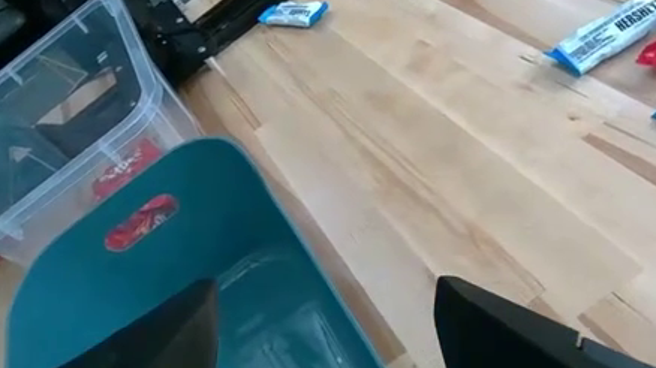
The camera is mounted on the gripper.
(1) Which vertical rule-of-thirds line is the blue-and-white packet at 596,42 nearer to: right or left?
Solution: right
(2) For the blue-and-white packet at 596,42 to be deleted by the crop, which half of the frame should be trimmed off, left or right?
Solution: right
